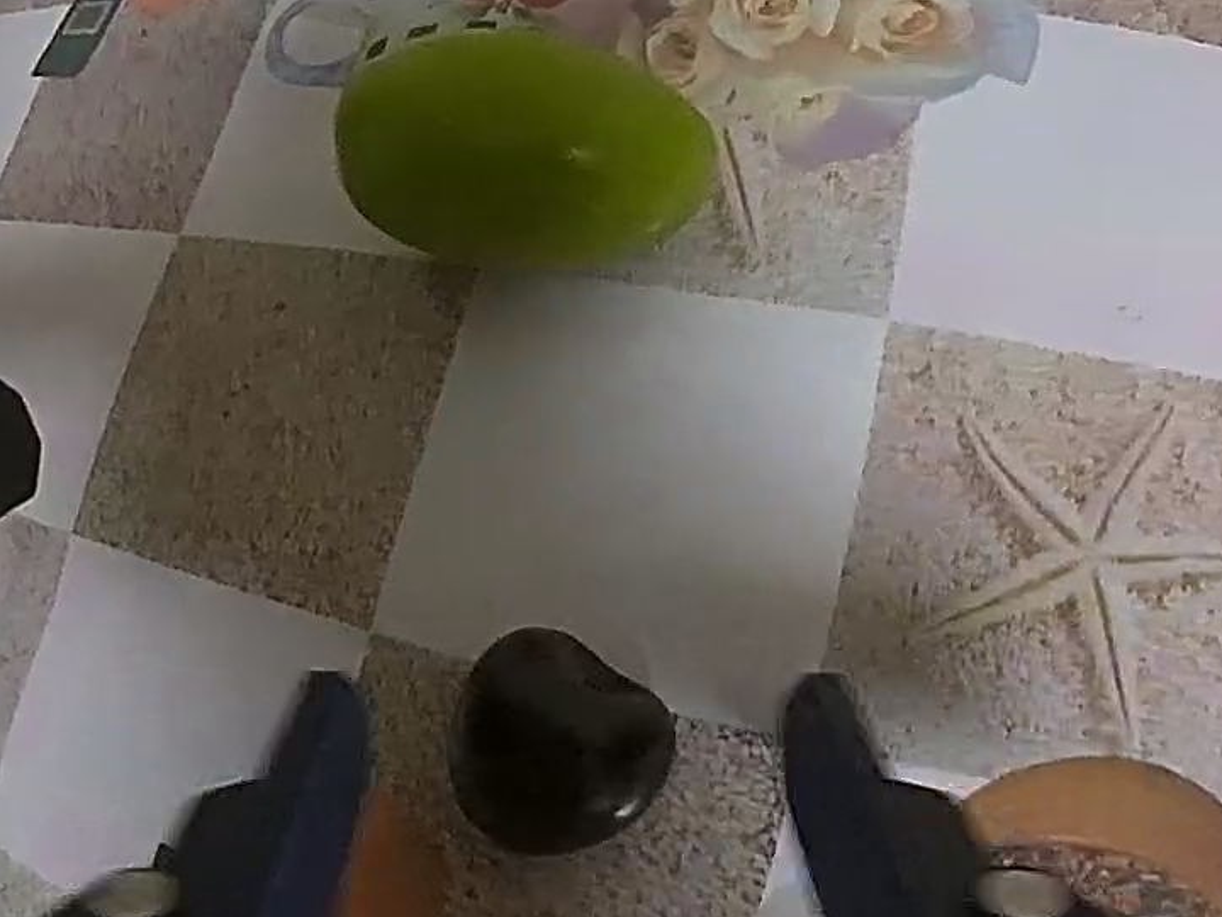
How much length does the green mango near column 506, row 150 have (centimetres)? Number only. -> 5.6
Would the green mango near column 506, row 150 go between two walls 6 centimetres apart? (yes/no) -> yes
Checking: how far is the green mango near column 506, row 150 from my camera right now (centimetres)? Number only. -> 14.2
